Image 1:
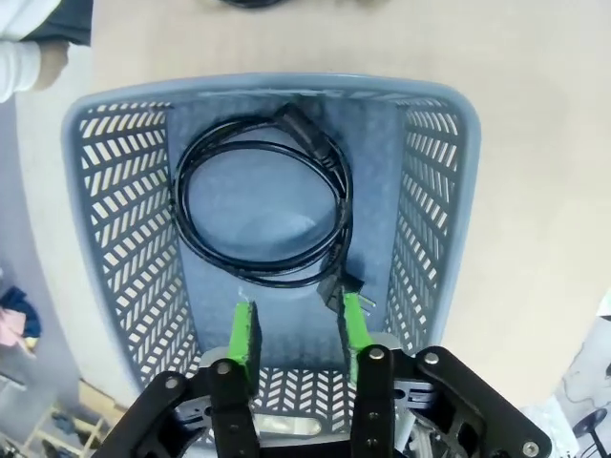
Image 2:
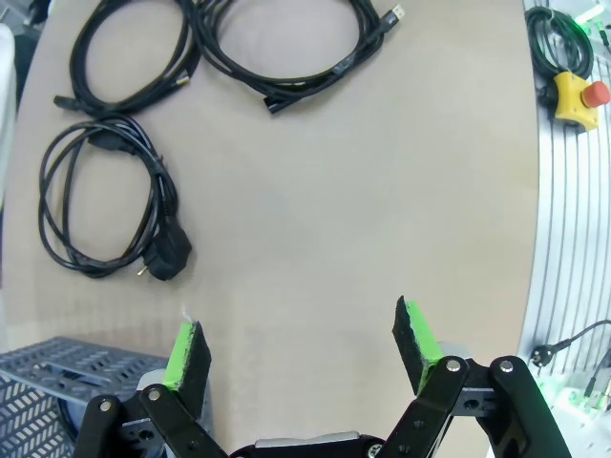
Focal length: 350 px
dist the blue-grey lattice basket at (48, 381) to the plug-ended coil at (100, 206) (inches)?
7.0 inches
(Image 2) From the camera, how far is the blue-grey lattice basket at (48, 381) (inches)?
7.6 inches
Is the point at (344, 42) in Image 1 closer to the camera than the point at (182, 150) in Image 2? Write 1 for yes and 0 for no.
1
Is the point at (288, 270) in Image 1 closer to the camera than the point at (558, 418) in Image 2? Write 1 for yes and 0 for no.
1
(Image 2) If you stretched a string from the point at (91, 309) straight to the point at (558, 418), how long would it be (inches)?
26.4 inches
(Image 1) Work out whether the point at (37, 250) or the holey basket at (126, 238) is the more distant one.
the point at (37, 250)
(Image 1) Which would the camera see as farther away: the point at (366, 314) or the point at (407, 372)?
the point at (366, 314)
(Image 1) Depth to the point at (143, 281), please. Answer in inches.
10.1 inches
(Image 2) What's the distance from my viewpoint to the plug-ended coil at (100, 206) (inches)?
11.9 inches
